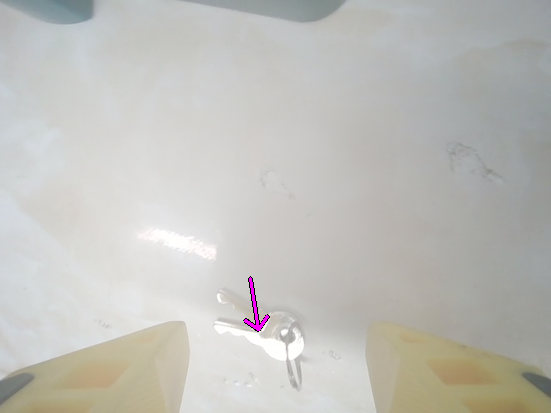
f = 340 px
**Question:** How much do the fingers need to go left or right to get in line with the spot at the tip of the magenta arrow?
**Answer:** left: 0.6 cm

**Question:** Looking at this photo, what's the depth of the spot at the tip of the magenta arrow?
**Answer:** around 11.2 cm

